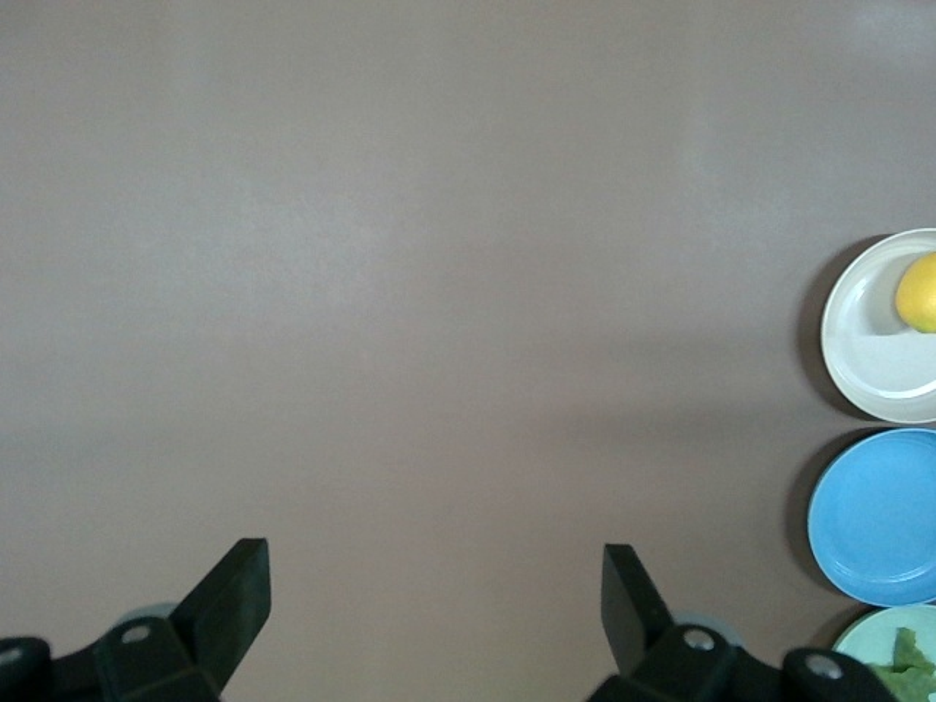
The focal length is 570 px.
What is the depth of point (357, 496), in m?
0.596
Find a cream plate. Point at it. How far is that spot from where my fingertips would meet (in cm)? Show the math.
Where the fingertips would meet: at (437, 571), depth: about 16.4 cm
Cream plate: at (869, 344), depth: about 57.0 cm
Ahead = object depth - fingertip depth = 57.0 - 16.4 = 40.6 cm
Right of the fingertips: about 41.3 cm
Down from the fingertips: about -7.5 cm
Total distance = sqrt(ahead^2 + right^2 + down^2) = sqrt(40.6^2 + 41.3^2 + (-7.5)^2) = 58.4 cm
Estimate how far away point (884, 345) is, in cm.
57.0
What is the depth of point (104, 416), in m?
0.586
